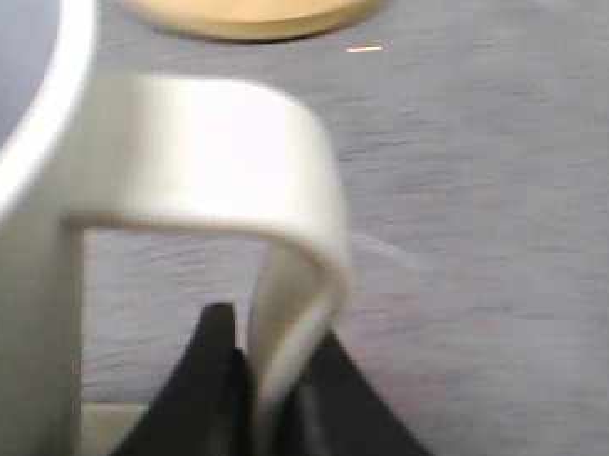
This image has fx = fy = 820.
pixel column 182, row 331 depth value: 22 centimetres
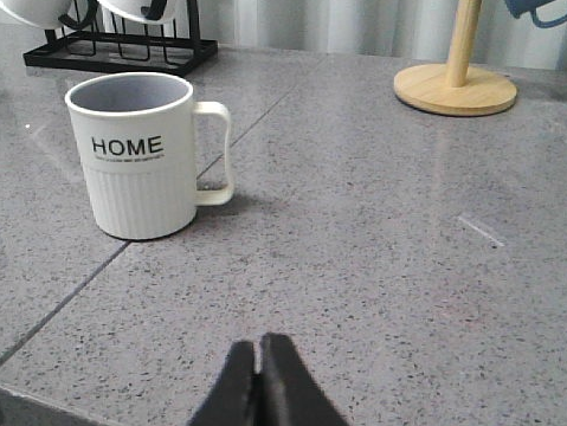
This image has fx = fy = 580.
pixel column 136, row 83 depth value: 42 centimetres
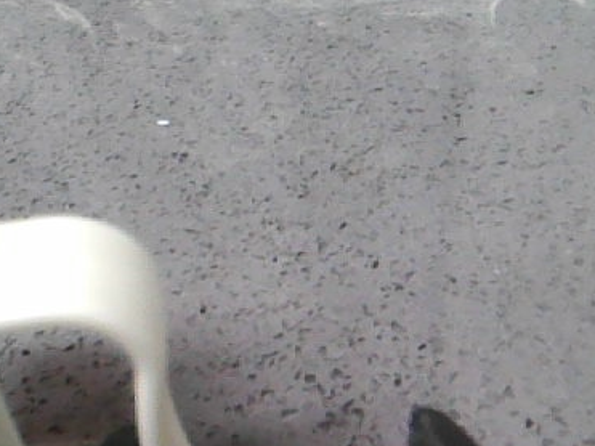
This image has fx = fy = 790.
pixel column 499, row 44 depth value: 31 centimetres
